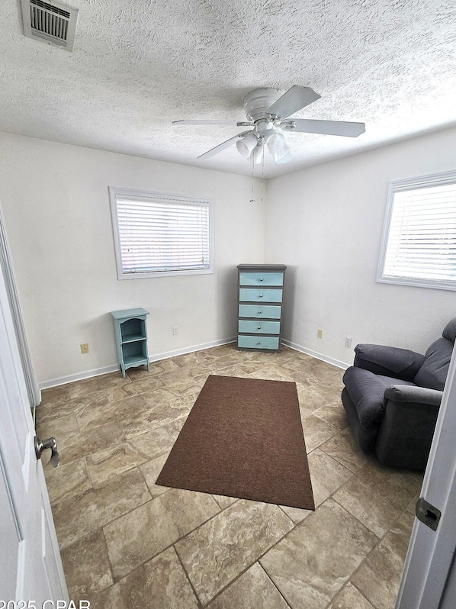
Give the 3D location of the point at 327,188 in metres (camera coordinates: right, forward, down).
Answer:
(1.21, 3.24, -1.41)

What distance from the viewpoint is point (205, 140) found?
98.2 inches

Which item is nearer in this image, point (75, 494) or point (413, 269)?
point (75, 494)

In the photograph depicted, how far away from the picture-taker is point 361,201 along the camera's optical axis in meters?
2.93

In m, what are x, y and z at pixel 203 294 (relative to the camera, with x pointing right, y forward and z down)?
(-0.34, 3.75, -0.14)

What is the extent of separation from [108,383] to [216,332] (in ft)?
5.51

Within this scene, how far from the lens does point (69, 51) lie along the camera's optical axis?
1.36m

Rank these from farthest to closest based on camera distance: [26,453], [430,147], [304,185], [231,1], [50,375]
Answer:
[304,185], [50,375], [430,147], [231,1], [26,453]

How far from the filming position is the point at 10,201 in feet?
7.88

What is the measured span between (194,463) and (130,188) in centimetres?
282

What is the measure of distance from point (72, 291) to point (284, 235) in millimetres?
2861

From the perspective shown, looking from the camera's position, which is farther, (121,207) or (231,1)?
(121,207)

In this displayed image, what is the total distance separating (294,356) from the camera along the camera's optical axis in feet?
11.9

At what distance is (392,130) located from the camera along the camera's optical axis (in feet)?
7.52

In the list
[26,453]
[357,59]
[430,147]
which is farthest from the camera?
[430,147]

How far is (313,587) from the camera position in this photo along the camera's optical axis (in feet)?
3.80

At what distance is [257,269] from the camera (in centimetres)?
358

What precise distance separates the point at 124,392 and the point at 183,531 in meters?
1.60

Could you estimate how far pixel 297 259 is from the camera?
3.75 meters

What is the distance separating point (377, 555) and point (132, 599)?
3.86 ft

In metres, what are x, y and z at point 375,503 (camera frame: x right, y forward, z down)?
(0.88, 1.54, 1.19)

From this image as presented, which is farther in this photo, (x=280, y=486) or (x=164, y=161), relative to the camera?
(x=164, y=161)

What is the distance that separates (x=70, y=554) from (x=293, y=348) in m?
3.25
